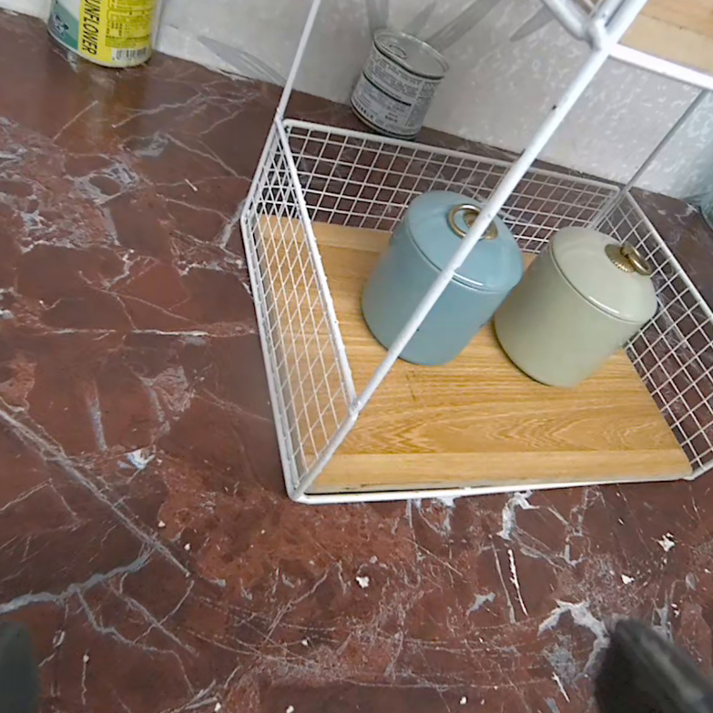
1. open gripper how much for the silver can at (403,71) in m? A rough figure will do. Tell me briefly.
The silver can at (403,71) measures 0.07 meters across.
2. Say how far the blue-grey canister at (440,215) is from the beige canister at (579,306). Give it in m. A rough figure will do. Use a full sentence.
The blue-grey canister at (440,215) and the beige canister at (579,306) are 0.11 meters apart.
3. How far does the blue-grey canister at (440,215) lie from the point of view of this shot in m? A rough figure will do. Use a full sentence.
Seen from the camera, the blue-grey canister at (440,215) lies at a depth of 0.35 meters.
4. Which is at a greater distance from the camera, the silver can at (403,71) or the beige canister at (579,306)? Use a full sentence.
Of the silver can at (403,71) and the beige canister at (579,306), the camera is farther from the silver can.
